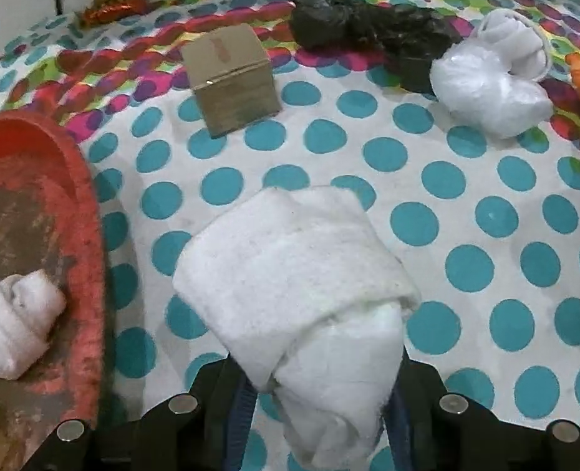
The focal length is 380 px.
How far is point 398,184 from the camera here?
0.629 feet

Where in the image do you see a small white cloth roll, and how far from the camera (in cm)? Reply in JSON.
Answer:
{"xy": [9, 331], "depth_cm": 14.5}

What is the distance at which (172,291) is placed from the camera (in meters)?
0.179

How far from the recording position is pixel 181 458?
65mm

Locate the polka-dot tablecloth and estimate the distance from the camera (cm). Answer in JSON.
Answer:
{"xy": [496, 210], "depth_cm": 17.9}

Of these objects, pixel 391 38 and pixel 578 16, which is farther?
pixel 578 16

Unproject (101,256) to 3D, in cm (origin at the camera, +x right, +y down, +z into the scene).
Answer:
(-7.9, 0.9, 14.7)

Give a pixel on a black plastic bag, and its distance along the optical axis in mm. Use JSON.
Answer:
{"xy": [371, 26], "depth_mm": 198}

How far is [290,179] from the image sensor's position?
0.656 feet

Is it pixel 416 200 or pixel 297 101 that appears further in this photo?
pixel 297 101

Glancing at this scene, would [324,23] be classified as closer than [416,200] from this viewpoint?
No

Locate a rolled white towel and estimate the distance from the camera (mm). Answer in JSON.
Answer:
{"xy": [302, 303], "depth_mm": 88}

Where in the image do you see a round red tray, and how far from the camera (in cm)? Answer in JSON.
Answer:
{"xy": [72, 160], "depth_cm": 17.5}

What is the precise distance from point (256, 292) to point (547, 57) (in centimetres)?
23.6

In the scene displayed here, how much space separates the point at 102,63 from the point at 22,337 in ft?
0.764

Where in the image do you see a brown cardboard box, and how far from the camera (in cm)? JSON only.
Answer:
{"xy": [231, 79], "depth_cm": 18.6}

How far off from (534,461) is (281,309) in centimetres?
6.7

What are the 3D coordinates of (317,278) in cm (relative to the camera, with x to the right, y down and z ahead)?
(0.7, 1.0, 9.2)

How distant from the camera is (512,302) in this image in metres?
0.156

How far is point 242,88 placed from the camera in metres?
0.195

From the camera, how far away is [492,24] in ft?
0.628

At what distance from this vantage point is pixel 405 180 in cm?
19.2

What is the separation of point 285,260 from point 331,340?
23mm
